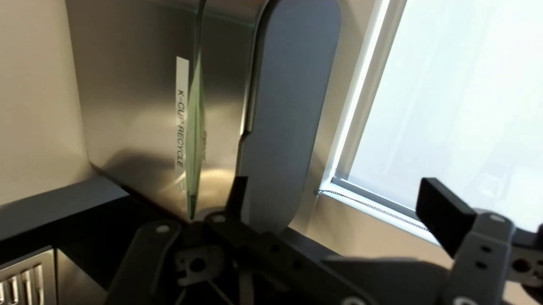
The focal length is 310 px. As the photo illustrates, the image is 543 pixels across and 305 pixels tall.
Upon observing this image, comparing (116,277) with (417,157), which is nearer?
(116,277)

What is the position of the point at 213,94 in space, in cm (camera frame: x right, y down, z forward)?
(-4.2, -4.2, 22.6)

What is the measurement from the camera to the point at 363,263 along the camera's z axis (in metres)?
0.094

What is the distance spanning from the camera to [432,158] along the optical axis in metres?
0.773

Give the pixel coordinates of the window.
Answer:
[447, 106]

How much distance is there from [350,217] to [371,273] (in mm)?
777

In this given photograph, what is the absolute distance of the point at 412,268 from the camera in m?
0.091

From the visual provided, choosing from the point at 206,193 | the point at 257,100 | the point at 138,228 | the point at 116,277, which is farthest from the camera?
the point at 138,228

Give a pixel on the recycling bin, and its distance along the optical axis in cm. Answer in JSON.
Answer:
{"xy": [138, 97], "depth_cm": 27.5}

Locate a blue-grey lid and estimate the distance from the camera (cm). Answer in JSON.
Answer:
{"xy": [292, 106], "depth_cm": 25.5}

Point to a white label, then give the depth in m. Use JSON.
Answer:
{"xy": [180, 110], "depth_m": 0.251}

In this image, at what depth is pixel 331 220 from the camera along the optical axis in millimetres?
868

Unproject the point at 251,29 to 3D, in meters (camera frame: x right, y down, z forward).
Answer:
(-0.012, -0.076, 0.195)

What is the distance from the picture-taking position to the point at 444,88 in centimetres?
72.7

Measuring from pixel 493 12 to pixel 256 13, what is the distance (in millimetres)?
695

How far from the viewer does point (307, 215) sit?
901 mm

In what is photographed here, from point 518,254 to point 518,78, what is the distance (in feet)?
2.369

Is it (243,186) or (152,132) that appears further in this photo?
(152,132)

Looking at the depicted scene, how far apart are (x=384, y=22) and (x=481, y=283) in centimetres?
79.3

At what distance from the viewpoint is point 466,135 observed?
2.385 ft

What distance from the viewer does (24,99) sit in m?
0.292
